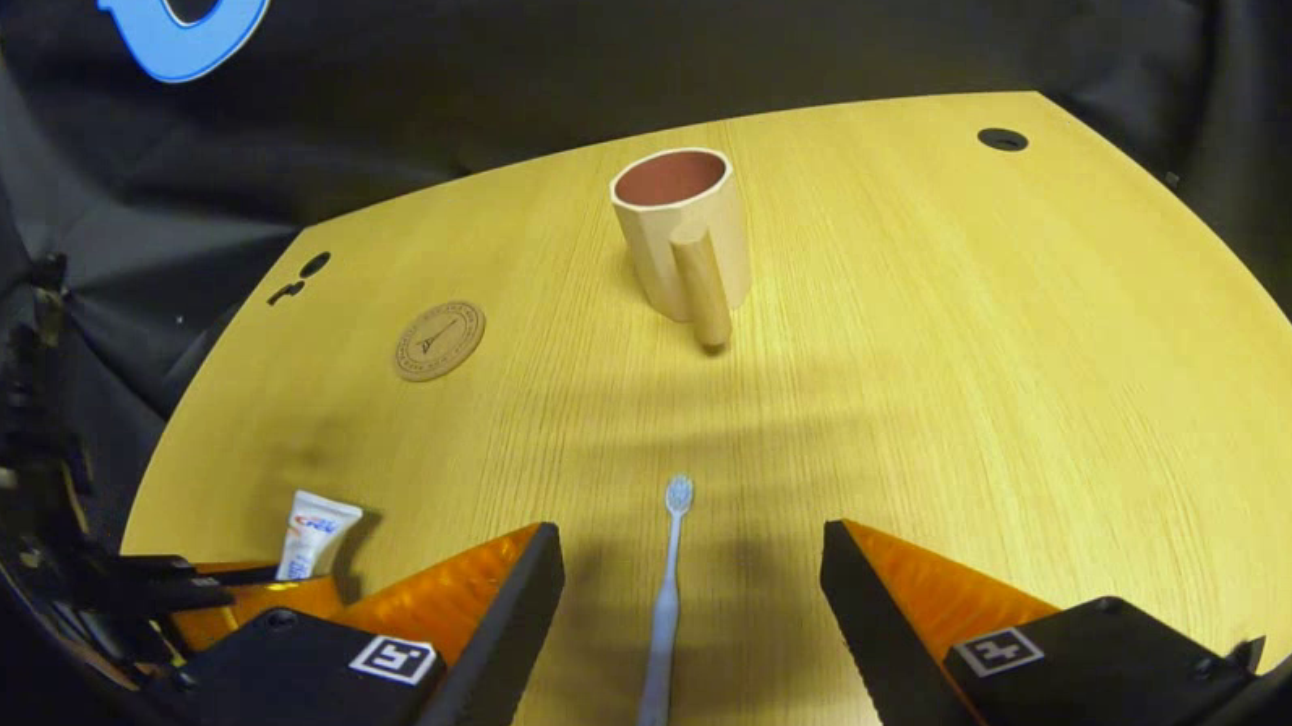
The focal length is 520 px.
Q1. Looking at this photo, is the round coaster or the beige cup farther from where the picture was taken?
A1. I think the round coaster.

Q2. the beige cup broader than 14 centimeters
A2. no

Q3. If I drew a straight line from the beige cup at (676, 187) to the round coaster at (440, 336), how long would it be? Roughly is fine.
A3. Around 25 centimeters, point to point.

